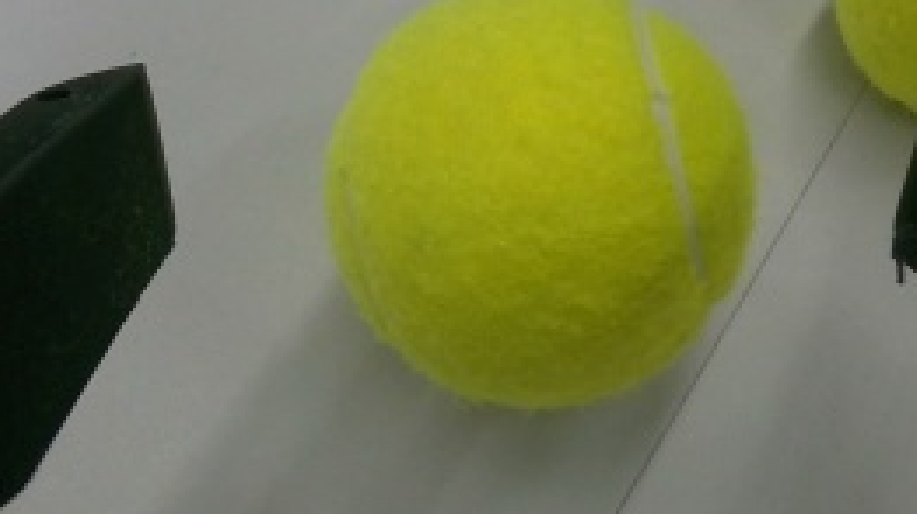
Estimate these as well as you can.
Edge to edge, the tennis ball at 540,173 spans 5.8 cm.
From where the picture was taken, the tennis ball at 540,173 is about 9.2 cm away.
